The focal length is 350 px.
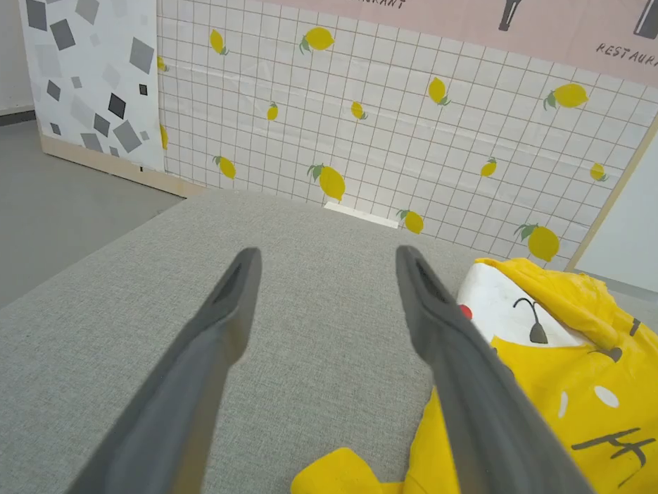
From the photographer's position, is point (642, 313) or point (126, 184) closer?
point (642, 313)

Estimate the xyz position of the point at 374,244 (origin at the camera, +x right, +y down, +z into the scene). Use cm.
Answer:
(5.6, -0.3, 42.3)

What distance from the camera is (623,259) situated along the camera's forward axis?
104.8 cm

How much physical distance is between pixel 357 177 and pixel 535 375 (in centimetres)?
75.4

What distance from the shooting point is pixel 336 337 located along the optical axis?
0.285 m

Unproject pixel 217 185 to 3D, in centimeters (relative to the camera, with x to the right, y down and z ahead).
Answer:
(-36.2, -20.1, 109.7)

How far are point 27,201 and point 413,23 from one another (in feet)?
3.908

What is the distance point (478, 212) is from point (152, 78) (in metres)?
1.005

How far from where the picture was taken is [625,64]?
2.273ft

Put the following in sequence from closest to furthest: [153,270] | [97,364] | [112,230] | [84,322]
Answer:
[97,364] < [84,322] < [153,270] < [112,230]

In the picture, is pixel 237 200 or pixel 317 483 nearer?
pixel 317 483

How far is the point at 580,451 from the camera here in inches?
8.66

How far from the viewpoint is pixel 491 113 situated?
0.800 meters

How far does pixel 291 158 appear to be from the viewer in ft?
3.226

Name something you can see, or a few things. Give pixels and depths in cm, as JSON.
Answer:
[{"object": "tiled lemon-print panel", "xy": [400, 112], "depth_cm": 84.8}, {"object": "garment", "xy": [583, 387], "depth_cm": 25.8}]

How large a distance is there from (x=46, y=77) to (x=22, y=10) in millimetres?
198

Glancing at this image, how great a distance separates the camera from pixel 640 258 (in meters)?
1.034

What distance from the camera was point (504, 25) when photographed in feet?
2.342
